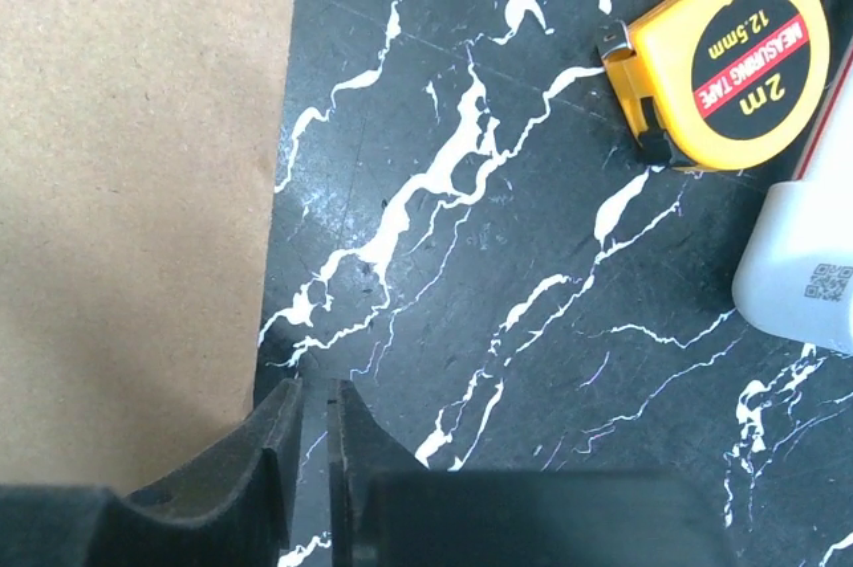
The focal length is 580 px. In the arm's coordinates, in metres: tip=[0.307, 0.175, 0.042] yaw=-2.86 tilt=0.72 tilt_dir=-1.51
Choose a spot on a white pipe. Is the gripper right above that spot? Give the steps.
White pipe: pixel (817, 278)
Spot straight below the gripper: (296, 366)
Offset right in the picture ~ 0.151 m
Offset up in the picture ~ 0.027 m
Picture right, in the arm's axes = (cos(yaw), sin(yaw)) = (cos(-2.86), sin(-2.86)) = (-0.961, -0.278)
Picture up, in the arm's axes = (-sin(yaw), cos(yaw)) = (0.278, -0.961)
Move = offset right * picture right + offset up * picture up = 0.151 * (-0.961, -0.278) + 0.027 * (0.278, -0.961) = (-0.138, -0.068) m
Target = tip + move = (0.307, 0.175) + (-0.138, -0.068) = (0.169, 0.107) m
Length of the move = sqrt((-0.138)**2 + (-0.068)**2) = 0.154 m
Lined up (within 0.02 m)? 0.154 >= 0.02, so no
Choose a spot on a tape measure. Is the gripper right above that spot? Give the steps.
Tape measure: pixel (717, 65)
Spot straight below the gripper: (296, 366)
Offset right in the picture ~ 0.118 m
Offset up in the picture ~ 0.088 m
Picture right, in the arm's axes = (cos(yaw), sin(yaw)) = (cos(-2.86), sin(-2.86)) = (-0.961, -0.278)
Picture up, in the arm's axes = (-sin(yaw), cos(yaw)) = (0.278, -0.961)
Move = offset right * picture right + offset up * picture up = 0.118 * (-0.961, -0.278) + 0.088 * (0.278, -0.961) = (-0.089, -0.117) m
Target = tip + move = (0.307, 0.175) + (-0.089, -0.117) = (0.218, 0.058) m
Length of the move = sqrt((-0.089)**2 + (-0.117)**2) = 0.147 m
Lined up (within 0.02 m)? 0.147 >= 0.02, so no
